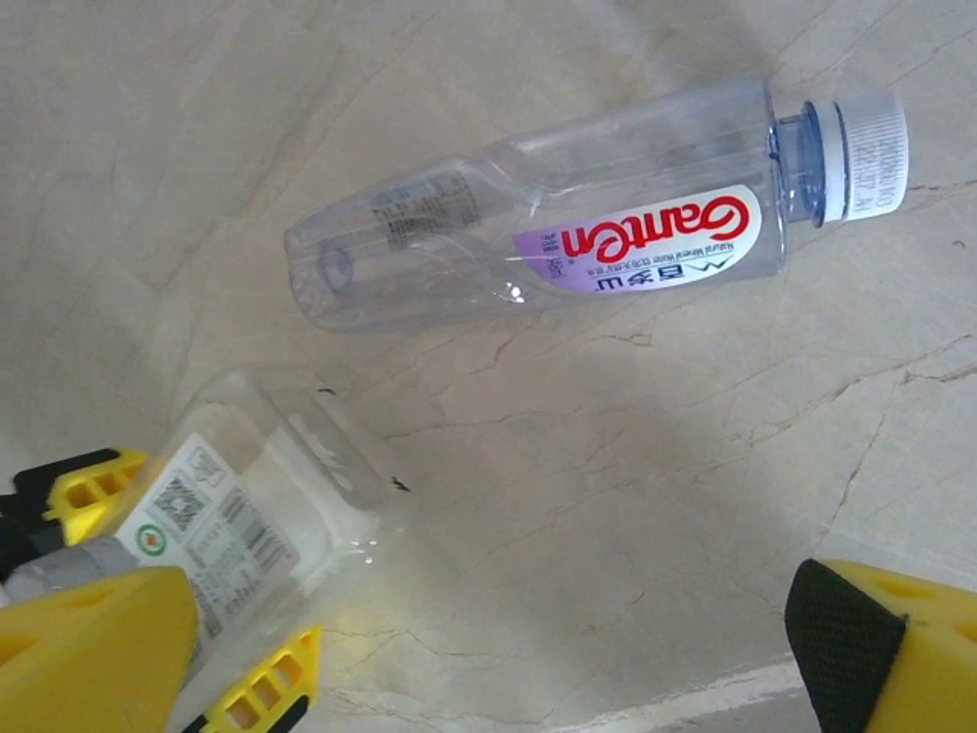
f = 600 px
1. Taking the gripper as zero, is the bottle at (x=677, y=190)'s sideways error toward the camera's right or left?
right
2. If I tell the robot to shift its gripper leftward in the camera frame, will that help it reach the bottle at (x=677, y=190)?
no
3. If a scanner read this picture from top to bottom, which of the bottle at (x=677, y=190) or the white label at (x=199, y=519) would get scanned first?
the bottle
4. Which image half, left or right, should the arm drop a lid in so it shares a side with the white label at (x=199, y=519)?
left
